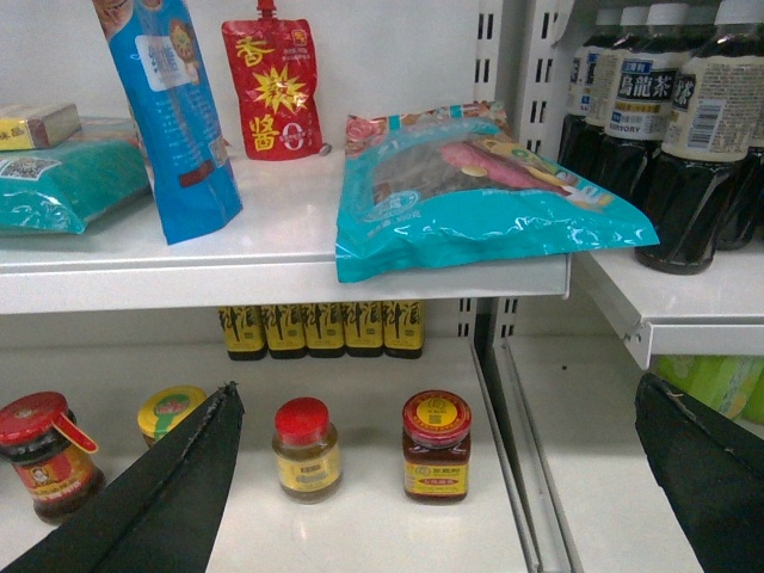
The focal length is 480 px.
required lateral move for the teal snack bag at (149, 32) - left
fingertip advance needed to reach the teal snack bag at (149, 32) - 29.1 centimeters
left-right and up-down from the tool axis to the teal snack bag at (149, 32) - 16.8 centimeters left / 6.0 centimeters up
